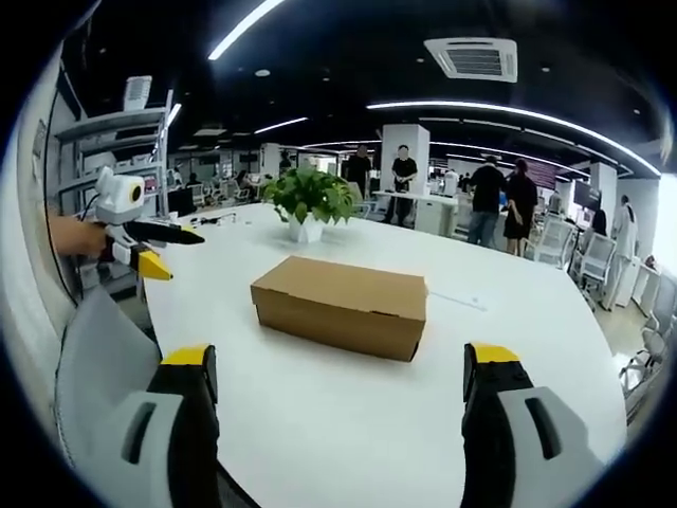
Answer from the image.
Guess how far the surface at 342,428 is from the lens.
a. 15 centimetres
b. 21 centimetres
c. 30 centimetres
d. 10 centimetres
b

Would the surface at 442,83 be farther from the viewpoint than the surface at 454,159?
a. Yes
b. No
b

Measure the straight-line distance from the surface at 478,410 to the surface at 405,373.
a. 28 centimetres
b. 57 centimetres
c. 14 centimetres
a

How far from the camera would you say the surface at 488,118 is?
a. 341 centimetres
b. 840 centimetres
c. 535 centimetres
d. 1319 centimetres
a

